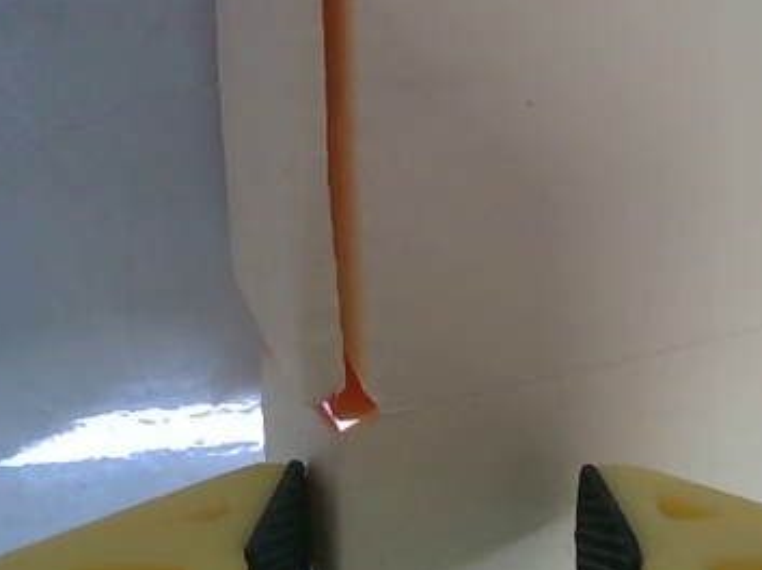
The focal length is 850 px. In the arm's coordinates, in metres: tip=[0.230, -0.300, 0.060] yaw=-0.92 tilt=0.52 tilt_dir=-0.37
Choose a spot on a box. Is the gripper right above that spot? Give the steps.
Box: pixel (665, 59)
Spot straight below the gripper: (444, 509)
Gap right in the picture ≈ 0.026 m
Gap up in the picture ≈ 0.048 m
Picture right, in the arm's axes = (cos(yaw), sin(yaw)) = (cos(-0.92), sin(-0.92)) = (0.606, -0.796)
Picture up, in the arm's axes = (-sin(yaw), cos(yaw)) = (0.796, 0.606)
Move = gap right × picture right + gap up × picture up = 0.026 × (0.606, -0.796) + 0.048 × (0.796, 0.606) = (0.054, 0.008) m
New position = tip + move = (0.230, -0.300) + (0.054, 0.008) = (0.284, -0.292) m
Distance to move = √(0.054² + 0.008²) = 0.055 m
Lined up (within 0.02 m)? 0.055 ≥ 0.02, so no
